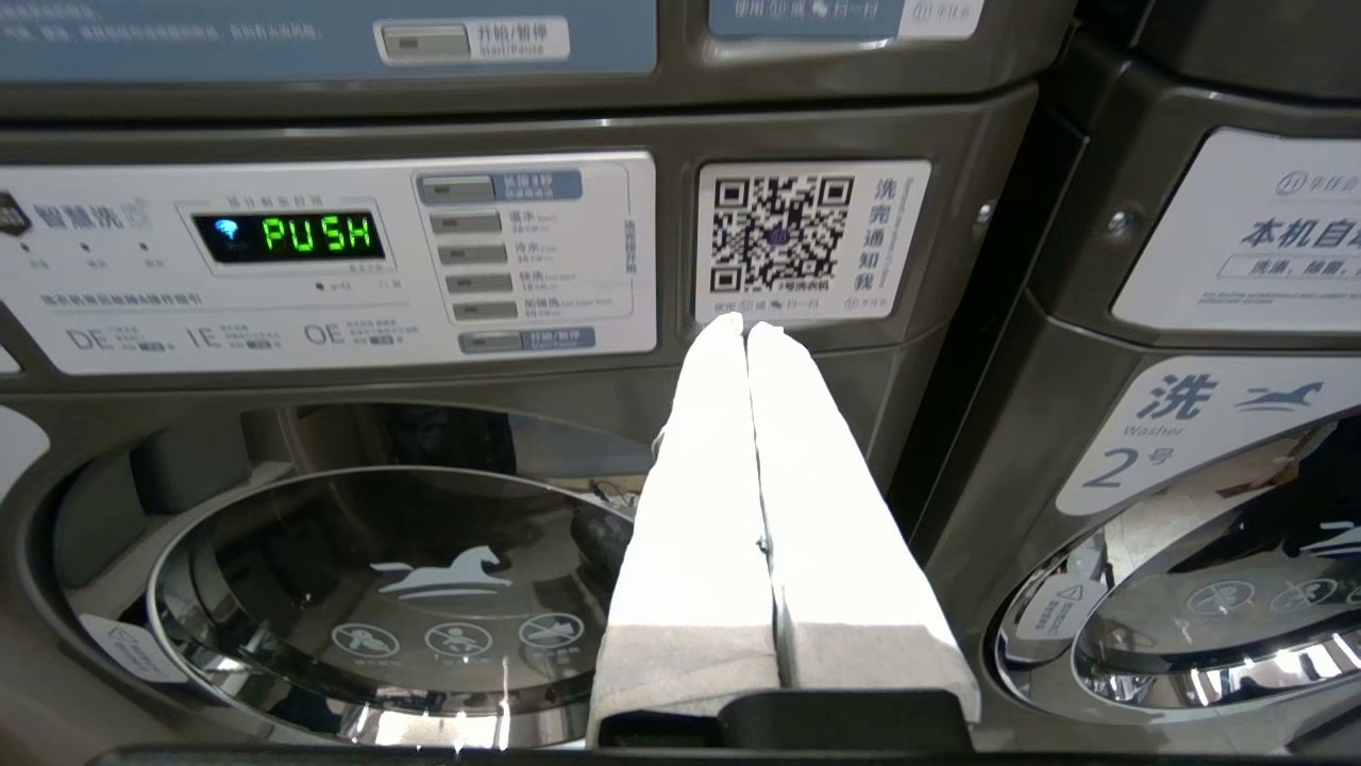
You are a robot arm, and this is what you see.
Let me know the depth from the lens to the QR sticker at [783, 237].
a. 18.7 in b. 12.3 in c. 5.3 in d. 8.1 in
b
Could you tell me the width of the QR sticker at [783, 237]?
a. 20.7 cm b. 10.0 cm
b
